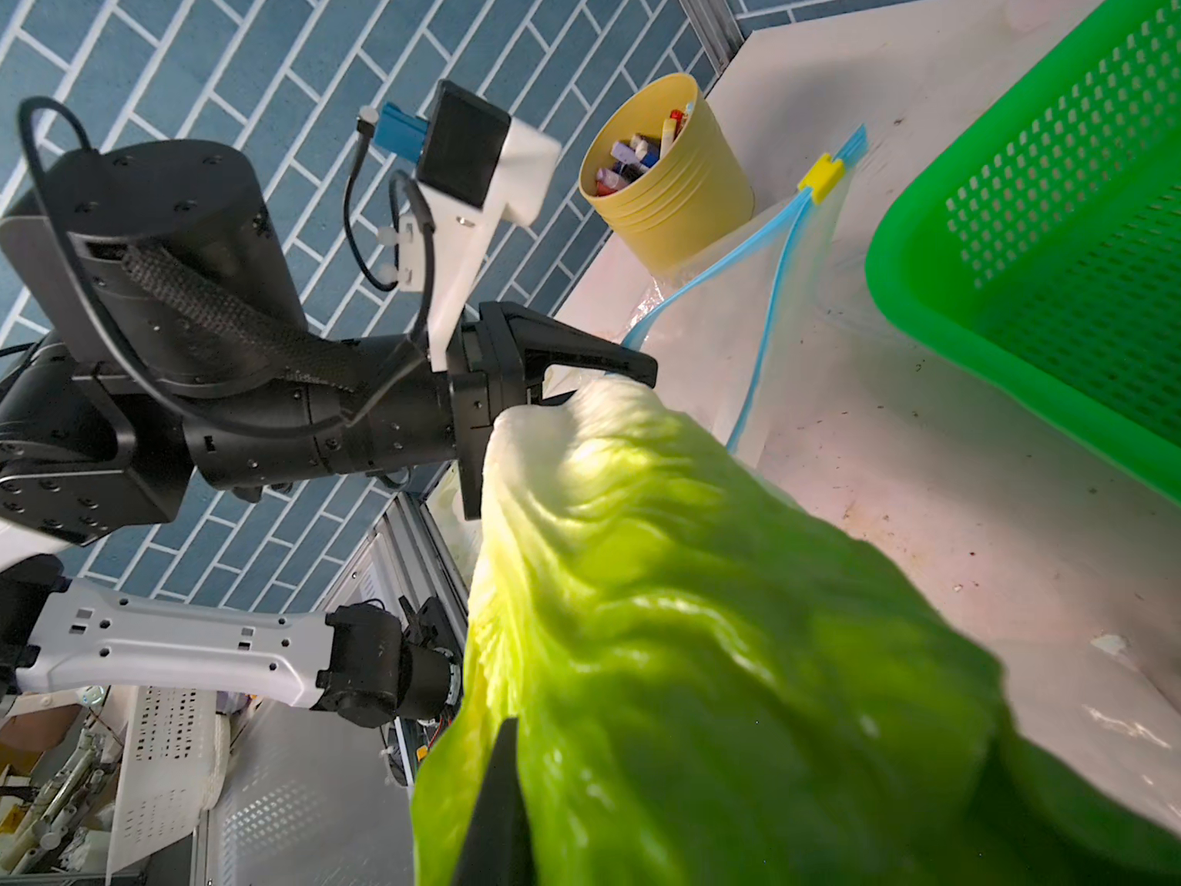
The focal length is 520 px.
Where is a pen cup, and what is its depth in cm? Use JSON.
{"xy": [689, 200], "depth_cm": 41.9}
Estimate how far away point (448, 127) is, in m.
0.173
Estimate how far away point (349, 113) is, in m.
0.554
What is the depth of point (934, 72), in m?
0.446
